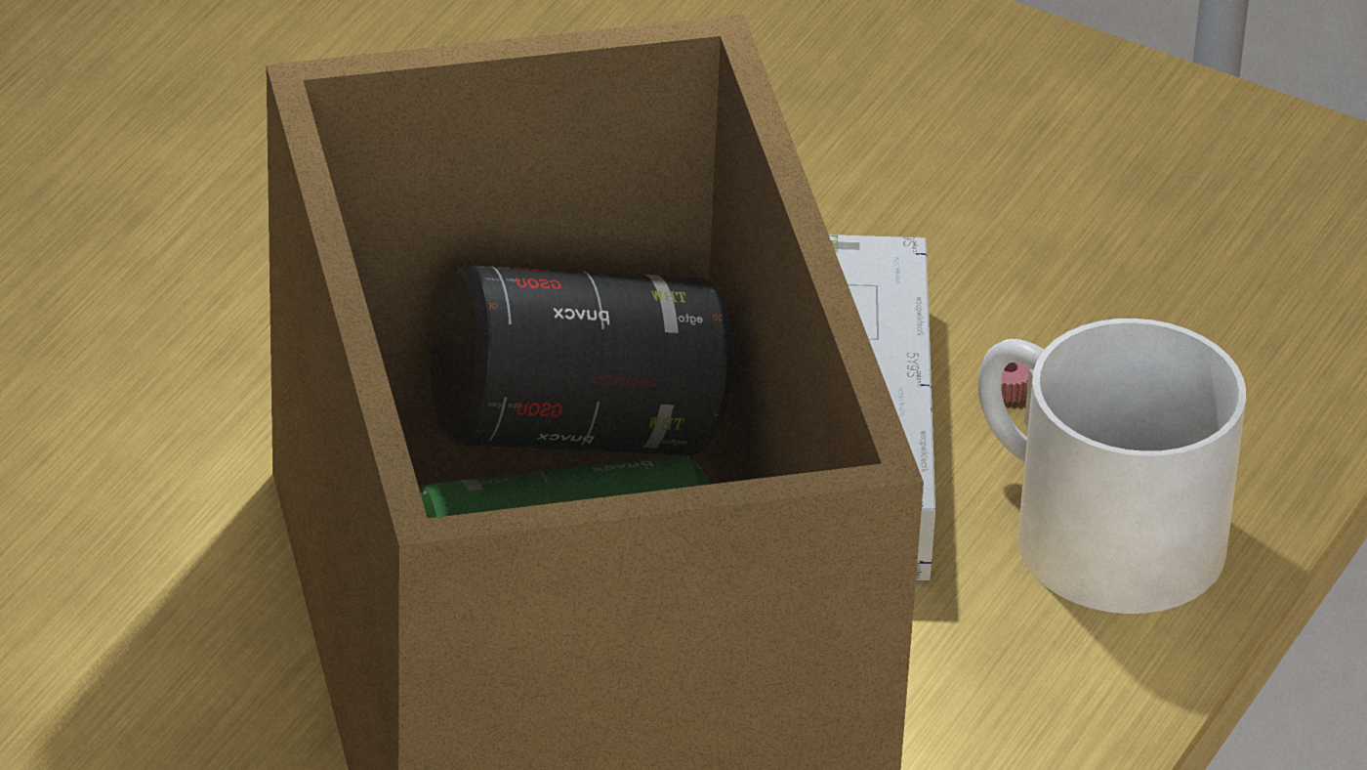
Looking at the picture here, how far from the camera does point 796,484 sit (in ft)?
7.135

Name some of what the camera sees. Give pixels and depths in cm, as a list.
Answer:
- mug (1123, 460): 240.0 cm

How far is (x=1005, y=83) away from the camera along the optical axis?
2737 millimetres

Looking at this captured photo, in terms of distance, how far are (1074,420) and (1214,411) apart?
0.062 metres

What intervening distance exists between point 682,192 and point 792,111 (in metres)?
0.286

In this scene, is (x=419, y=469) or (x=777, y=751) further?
(x=419, y=469)

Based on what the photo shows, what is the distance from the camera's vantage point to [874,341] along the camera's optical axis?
8.277 ft

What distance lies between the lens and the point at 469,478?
2502mm

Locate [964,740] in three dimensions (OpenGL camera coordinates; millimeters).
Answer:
(116, -146, -2391)

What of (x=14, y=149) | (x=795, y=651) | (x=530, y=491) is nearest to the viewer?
(x=795, y=651)

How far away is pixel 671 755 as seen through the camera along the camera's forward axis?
2.241 m

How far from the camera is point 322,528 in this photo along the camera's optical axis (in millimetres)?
2356

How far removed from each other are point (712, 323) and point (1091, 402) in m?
0.198

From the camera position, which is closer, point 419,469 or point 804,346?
point 804,346

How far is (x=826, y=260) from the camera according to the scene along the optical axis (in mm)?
2278

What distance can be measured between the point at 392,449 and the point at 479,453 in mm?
325

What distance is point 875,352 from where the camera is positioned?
2517 mm

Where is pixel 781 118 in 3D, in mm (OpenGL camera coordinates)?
(40, 108, -2347)
